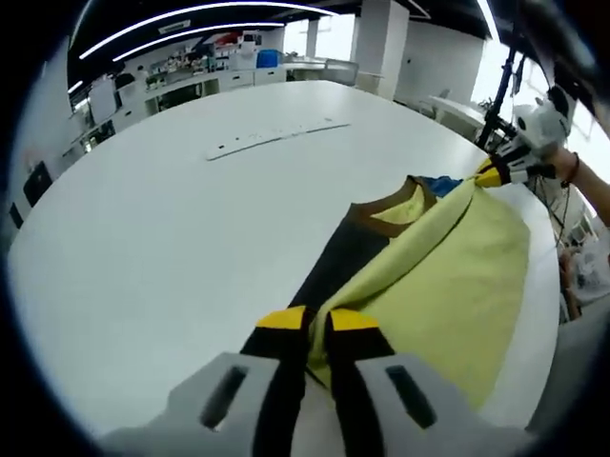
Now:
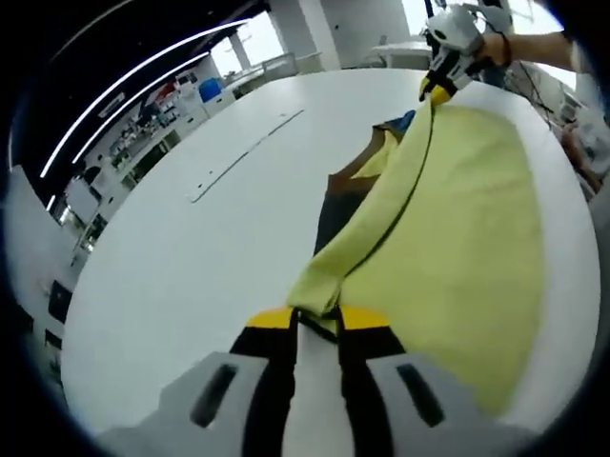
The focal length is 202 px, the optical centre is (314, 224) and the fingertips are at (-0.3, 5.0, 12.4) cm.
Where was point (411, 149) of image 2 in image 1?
[442, 216]
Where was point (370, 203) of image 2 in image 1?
[392, 250]
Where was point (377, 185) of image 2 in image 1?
[403, 236]
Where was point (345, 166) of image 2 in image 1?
[370, 201]
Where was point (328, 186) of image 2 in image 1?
[348, 212]
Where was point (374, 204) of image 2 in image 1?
[395, 253]
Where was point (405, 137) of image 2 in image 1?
[441, 202]
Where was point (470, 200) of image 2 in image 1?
[468, 283]
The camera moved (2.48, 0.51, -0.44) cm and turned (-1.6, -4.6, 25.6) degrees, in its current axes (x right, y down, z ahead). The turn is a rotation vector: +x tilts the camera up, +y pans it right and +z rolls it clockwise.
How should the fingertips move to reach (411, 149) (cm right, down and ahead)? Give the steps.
Match in image 1: (442, 216)
Lens distortion: too large to triangulate
Depth ≈ 19.1 cm
Right of the camera ≈ 10.6 cm
Down from the camera ≈ -8.2 cm
Offset = (right, down, depth) - fingertips = (10.6, -8.2, 19.1) - (-0.3, 5.0, 12.4) = (10.9, -13.2, 6.7) cm
Between the fingers? no
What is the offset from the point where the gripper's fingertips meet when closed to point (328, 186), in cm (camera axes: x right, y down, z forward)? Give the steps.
Match in image 1: (348, 212)
Lens distortion: small
With the camera's turn undone = (348, 212) rotated by (1.6, 4.6, -25.6) degrees = (355, 189)
Disparity in x = 355 - 328 = 27 px
Pixels from centre = 355 - 314 = 41 px
Depth = (focal length * move right - pixels from centre * move ahead) / disparity = (202 * 2.48 - 41 * (-0.44)) / 27 = (500.96 - (-18.04)) / 27 = 519 / 27 = 19.2 cm
Right of the camera = (x - centre x) * depth / focal length = (328 - 314) * 19.2 / 202 = 1.3 cm
Down from the camera = (y - centre y) * depth / focal length = (186 - 224) * 19.2 / 202 = -3.6 cm
Offset = (right, down, depth) - fingertips = (1.3, -3.6, 19.2) - (-0.3, 5.0, 12.4) = (1.6, -8.6, 6.8) cm
Between the fingers? no
